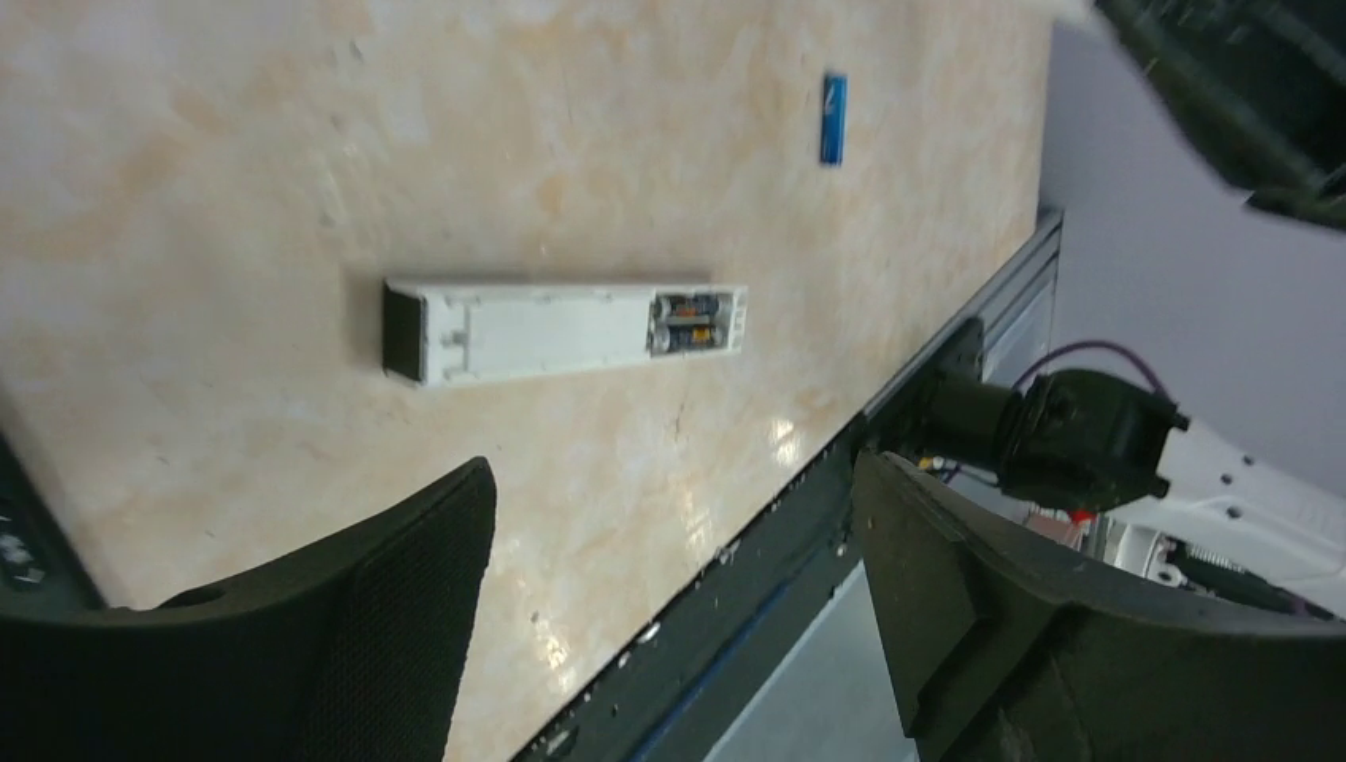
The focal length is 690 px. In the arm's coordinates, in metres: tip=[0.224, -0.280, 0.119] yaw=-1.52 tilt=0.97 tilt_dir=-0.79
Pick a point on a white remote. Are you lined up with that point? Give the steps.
White remote: at (540, 334)
Where the gripper would land if lowered vertically: (474, 390)
Gap right in the picture ≈ 0.024 m
Gap up in the picture ≈ 0.014 m
Picture right, in the arm's axes = (cos(yaw), sin(yaw)) = (cos(-1.52), sin(-1.52)) = (0.051, -0.999)
Picture up, in the arm's axes = (-sin(yaw), cos(yaw)) = (0.999, 0.051)
Move = gap right × picture right + gap up × picture up = 0.024 × (0.051, -0.999) + 0.014 × (0.999, 0.051) = (0.015, -0.023) m
New position = tip + move = (0.224, -0.280) + (0.015, -0.023) = (0.239, -0.303) m
Length of the move = √(0.015² + (-0.023)²) = 0.027 m
Lined up (within 0.02 m)? 0.027 ≥ 0.02, so no
